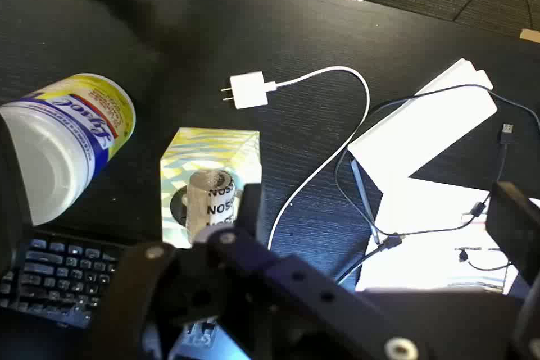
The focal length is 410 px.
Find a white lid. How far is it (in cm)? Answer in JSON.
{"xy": [53, 162], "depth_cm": 37.0}
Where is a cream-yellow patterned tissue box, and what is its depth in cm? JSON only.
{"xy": [205, 148], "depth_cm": 49.9}
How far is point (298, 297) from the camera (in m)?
0.08
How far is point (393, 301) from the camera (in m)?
0.09
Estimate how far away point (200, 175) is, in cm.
44.9
